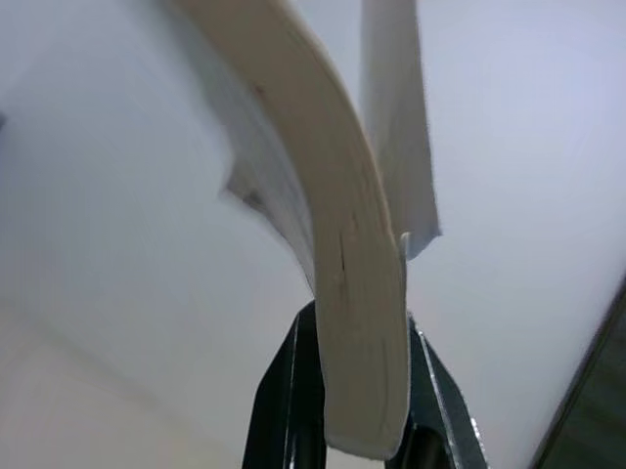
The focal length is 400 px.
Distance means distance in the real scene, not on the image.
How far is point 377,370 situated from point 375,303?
0.01 metres

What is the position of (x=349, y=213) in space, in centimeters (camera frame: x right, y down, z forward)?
(0.6, -0.3, 6.7)

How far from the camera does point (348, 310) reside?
0.229ft

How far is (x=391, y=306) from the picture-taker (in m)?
0.07

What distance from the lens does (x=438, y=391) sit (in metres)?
0.07

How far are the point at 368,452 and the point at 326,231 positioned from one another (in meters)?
0.04

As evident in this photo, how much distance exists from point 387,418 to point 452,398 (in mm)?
12

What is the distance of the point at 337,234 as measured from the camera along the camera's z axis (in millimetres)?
68

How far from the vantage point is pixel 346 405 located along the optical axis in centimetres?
6.9

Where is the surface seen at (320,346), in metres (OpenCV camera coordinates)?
(0.001, 0.020, 0.072)

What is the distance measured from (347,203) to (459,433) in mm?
42

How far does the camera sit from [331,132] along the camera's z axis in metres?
0.07

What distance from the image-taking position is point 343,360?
0.230ft

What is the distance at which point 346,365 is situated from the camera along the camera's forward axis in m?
0.07

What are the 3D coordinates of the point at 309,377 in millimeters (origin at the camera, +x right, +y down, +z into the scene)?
(-1, 26, 71)

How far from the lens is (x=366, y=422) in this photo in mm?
68
